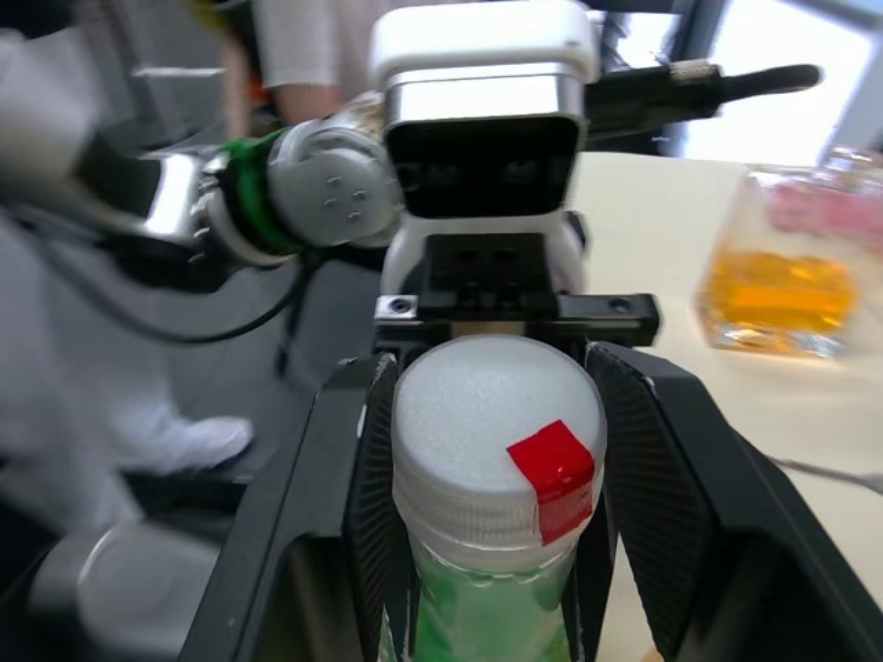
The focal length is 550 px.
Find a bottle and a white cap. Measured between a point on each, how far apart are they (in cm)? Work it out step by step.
Bottle: at (501, 428), depth ~ 8.5 cm
White cap: at (479, 393), depth ~ 9.0 cm
Gap in the image plane ~ 0.6 cm
Depth gap = 9.0 - 8.5 = 0.5 cm
Straight-line distance = sqrt(gap in the image plane**2 + depth gap**2) = sqrt(0.6**2 + 0.5**2) = 0.8 cm
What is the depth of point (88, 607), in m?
0.349
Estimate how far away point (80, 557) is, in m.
0.372
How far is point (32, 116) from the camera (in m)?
0.229
